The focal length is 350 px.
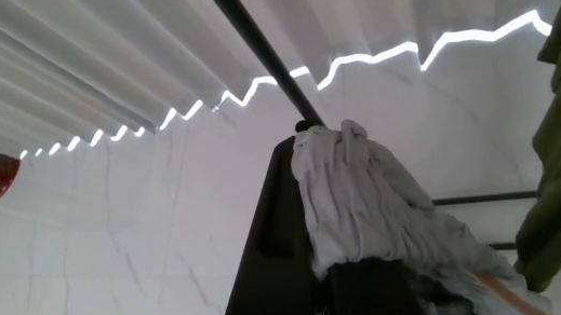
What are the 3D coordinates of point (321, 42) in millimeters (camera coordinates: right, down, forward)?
(156, -434, 1322)

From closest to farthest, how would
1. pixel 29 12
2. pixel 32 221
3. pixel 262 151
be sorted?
pixel 29 12 < pixel 262 151 < pixel 32 221

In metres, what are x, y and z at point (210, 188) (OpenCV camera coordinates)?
(-0.309, 0.138, 1.542)

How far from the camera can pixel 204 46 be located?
137.5cm

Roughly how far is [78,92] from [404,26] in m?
1.365

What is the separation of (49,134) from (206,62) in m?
1.139

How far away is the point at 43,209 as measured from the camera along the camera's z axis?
1.963 meters

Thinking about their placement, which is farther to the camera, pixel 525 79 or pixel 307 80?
pixel 307 80

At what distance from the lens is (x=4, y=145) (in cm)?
203.3

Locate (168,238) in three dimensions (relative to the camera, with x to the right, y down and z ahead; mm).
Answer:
(-494, 361, 1526)

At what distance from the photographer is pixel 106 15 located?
1.183 metres

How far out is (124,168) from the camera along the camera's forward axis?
1825 mm

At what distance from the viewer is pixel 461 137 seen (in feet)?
3.871

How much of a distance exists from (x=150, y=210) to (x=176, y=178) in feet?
0.637

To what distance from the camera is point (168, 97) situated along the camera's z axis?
64.44 inches

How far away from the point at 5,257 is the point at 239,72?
1.713 m

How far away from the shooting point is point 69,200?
1902 millimetres

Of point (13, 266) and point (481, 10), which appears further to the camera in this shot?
point (13, 266)

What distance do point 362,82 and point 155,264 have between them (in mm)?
1171

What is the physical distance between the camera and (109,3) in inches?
45.22

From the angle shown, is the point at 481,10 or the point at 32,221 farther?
the point at 32,221

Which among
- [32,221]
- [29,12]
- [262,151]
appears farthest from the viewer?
[32,221]

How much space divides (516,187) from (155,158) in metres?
1.522
